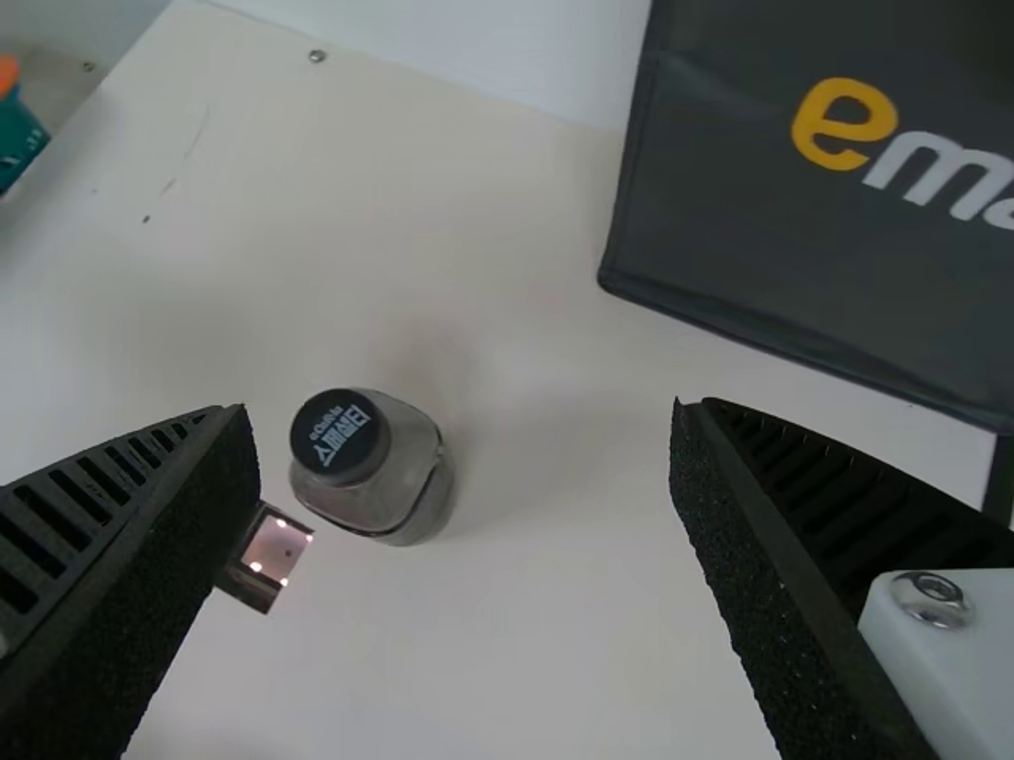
width (the black cap located at column 339, row 436) (meters)	0.042
estimated depth of the bottle located at column 371, row 467 (meters)	0.265
